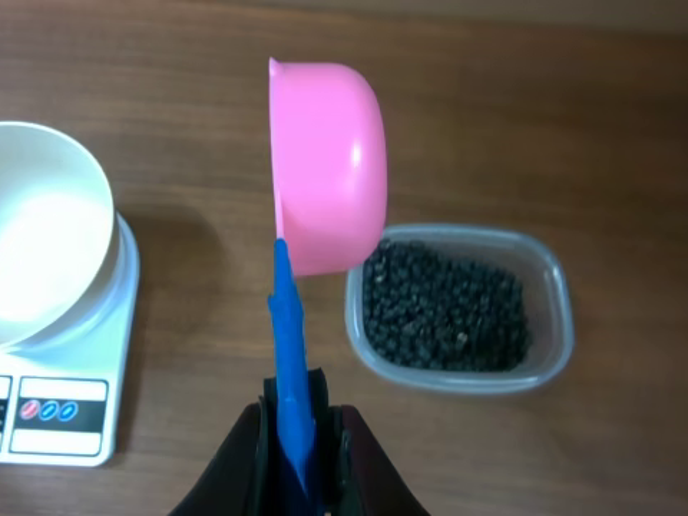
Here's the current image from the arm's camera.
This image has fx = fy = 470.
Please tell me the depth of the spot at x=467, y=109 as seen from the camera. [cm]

Around 49.4 cm.

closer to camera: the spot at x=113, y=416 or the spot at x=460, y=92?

The spot at x=113, y=416.

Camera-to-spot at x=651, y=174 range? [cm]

Around 49.3 cm.

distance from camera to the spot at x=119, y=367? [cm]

Around 34.4 cm.

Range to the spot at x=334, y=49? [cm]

Around 50.0 cm.

